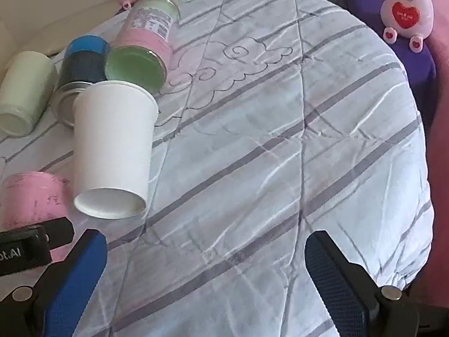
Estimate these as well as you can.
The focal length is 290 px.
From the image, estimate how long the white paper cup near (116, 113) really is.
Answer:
Roughly 10.4 centimeters
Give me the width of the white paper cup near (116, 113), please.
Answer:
Roughly 5.7 centimeters
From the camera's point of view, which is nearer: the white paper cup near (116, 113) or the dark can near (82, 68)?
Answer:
The white paper cup
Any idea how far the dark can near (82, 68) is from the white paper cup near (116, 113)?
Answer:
Roughly 11.3 centimeters
